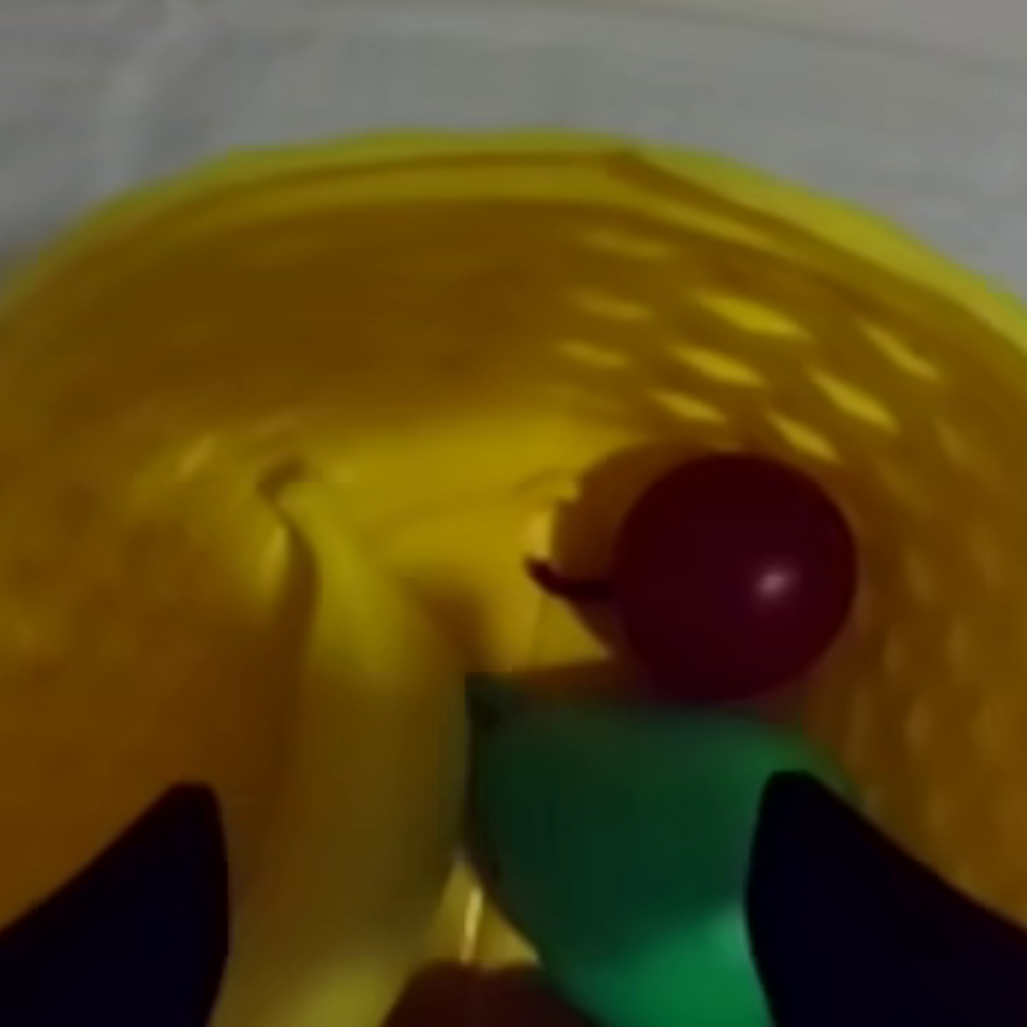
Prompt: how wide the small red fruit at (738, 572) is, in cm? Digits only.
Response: 5.3

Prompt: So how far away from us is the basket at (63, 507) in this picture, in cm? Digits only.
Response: 19.5

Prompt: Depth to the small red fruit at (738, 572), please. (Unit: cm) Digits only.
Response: 22.9

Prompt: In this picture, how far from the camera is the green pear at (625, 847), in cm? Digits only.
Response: 20.7

